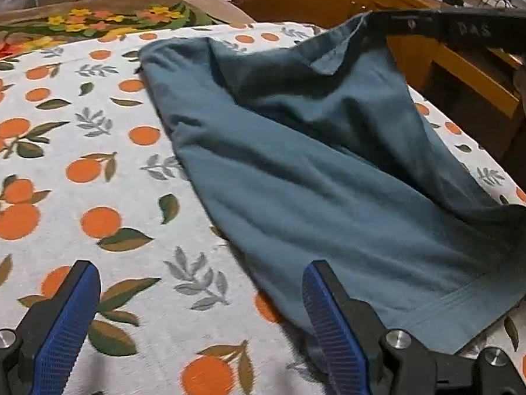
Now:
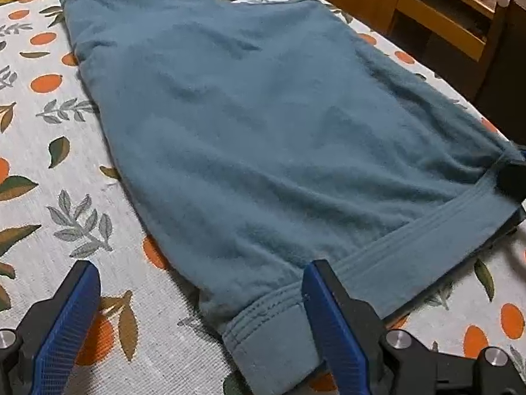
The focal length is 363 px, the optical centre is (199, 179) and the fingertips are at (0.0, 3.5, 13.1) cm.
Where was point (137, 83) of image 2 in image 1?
[228, 144]
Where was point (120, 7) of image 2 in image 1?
[206, 64]
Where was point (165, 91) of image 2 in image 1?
[252, 155]
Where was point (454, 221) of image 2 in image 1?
[492, 286]
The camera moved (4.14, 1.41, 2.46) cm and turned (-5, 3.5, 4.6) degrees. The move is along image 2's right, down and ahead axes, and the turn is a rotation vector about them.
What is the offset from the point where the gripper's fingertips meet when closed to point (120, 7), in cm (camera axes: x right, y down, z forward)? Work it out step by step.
In image 1: (206, 64)
Lens distortion: too large to triangulate
Estimated depth ~ 25.4 cm
Right of the camera ~ -6.1 cm
Down from the camera ~ -13.3 cm
From the fingertips = (right, down, depth) - fingertips = (-6.1, -13.3, 25.4) - (0.0, 3.5, 13.1) = (-6.1, -16.8, 12.3) cm
Is that point where the fingertips would close? no
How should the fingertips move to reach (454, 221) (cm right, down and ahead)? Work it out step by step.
In image 1: (492, 286)
Lens distortion: too large to triangulate
Estimated depth ~ 14.8 cm
Right of the camera ~ 12.8 cm
Down from the camera ~ 2.1 cm
From the fingertips = (right, down, depth) - fingertips = (12.8, 2.1, 14.8) - (0.0, 3.5, 13.1) = (12.8, -1.4, 1.7) cm
Is that point where the fingertips would close? no
